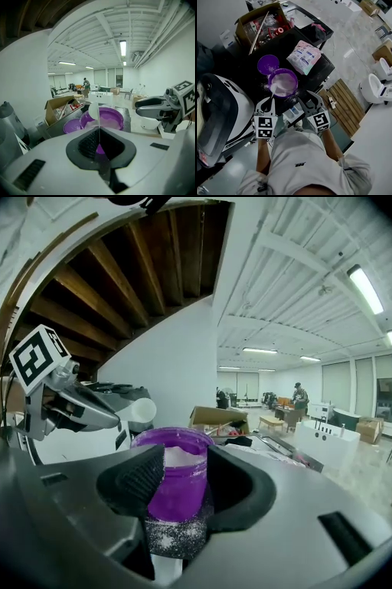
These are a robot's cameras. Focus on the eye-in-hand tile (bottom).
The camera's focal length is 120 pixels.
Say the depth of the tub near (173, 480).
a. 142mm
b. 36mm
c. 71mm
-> a
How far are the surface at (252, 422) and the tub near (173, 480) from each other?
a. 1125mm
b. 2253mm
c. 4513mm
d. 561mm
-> c
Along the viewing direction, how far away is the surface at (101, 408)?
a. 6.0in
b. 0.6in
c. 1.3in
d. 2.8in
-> a
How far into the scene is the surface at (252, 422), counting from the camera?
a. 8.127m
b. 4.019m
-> b
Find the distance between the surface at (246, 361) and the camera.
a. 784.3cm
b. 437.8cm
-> b
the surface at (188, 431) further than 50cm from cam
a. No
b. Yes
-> a
